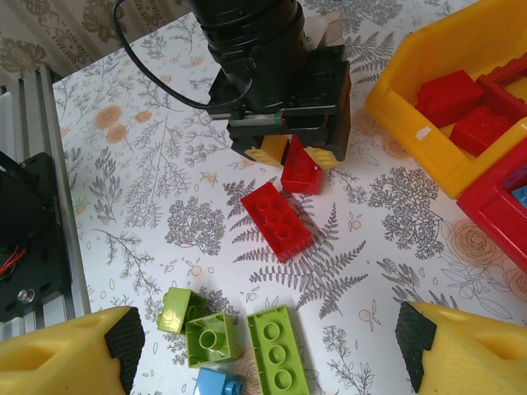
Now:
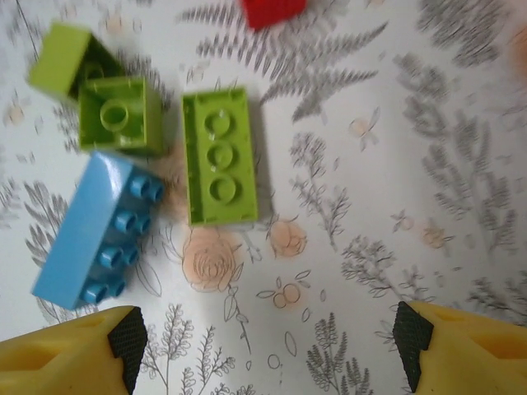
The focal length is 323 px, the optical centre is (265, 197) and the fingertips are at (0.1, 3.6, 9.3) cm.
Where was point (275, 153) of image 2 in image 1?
[313, 343]
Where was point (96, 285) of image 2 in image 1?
out of view
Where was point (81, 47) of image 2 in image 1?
[186, 300]
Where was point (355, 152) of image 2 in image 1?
[367, 333]
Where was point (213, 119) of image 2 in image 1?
[268, 328]
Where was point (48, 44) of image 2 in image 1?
[166, 301]
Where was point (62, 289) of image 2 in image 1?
out of view
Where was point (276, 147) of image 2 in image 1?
[312, 339]
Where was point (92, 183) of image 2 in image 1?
[200, 391]
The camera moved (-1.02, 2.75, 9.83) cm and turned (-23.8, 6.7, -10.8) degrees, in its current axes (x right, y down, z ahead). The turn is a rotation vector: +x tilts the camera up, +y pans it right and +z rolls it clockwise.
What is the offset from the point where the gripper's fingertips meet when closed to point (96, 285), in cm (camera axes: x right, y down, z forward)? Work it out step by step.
Same point in image 1: out of view, so can't triangulate
Estimated depth: about 13.2 cm
Right of the camera = (x - centre x) * depth / focal length = (96 - 265) * 13.2 / 323 = -6.9 cm
Down from the camera = (y - centre y) * depth / focal length = (285 - 197) * 13.2 / 323 = 3.6 cm
Offset = (right, down, depth) - fingertips = (-6.9, 3.6, 13.2) - (0.1, 3.6, 9.3) = (-7.0, 0.0, 3.9) cm
If I closed now, would that point be between the fingertips? no
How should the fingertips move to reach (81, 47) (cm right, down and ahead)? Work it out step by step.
Same point in image 1: (186, 300)
Lens distortion: small
Corrected for the turn = (186, 300) rotated by (23.8, -6.7, 10.8) degrees = (142, 144)
Disparity in y = 144 - 47 = 97 px
Pixels from centre = 144 - 197 = -53 px
Depth = (focal length * move down - pixels from centre * move ahead) / disparity = (323 * 2.75 - (-53) * 9.83) / 97 = (888.25 - (-520.99)) / 97 = 1409.24 / 97 = 14.5 cm
Right of the camera: about -8.4 cm
Down from the camera: about -6.8 cm
Offset = (right, down, depth) - fingertips = (-8.4, -6.8, 14.5) - (0.1, 3.6, 9.3) = (-8.5, -10.4, 5.2) cm
If I closed now, would that point be between the fingertips? no
